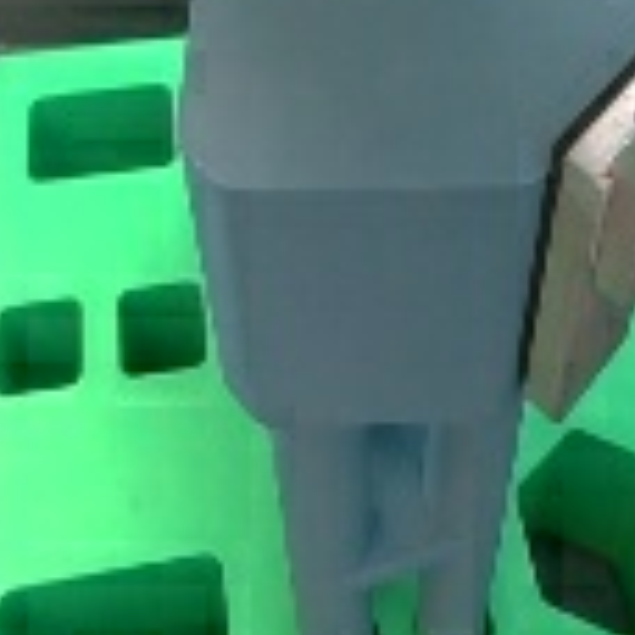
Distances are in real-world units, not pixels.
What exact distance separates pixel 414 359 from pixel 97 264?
187mm

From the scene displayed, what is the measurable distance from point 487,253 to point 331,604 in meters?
0.093

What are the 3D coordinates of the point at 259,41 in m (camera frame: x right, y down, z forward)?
(-0.008, -0.029, 0.126)

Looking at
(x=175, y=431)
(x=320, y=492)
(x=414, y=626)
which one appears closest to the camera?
(x=320, y=492)

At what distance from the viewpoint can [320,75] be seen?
122 millimetres

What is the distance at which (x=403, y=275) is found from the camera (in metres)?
0.122

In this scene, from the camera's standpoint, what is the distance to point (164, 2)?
428 millimetres

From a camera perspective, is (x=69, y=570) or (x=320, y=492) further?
(x=69, y=570)

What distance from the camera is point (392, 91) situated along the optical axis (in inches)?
4.70

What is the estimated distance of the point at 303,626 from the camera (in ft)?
0.671

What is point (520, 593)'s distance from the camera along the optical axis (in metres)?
0.243

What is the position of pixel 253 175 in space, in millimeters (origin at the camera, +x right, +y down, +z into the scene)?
(-8, -14, 114)

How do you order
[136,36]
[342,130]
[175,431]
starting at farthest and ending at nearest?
[136,36], [175,431], [342,130]

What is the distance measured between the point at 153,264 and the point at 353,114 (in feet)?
0.624

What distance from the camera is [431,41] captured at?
0.404 ft

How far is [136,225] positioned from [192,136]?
0.194 m

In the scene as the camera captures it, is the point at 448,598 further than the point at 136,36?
No

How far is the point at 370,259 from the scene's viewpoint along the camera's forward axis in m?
0.120

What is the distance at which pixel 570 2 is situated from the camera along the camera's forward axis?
0.411ft

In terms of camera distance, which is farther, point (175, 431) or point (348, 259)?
point (175, 431)

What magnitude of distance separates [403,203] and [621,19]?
39 mm

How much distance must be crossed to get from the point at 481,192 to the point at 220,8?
0.046 metres

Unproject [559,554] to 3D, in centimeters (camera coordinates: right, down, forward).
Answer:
(8.6, 6.3, 30.1)
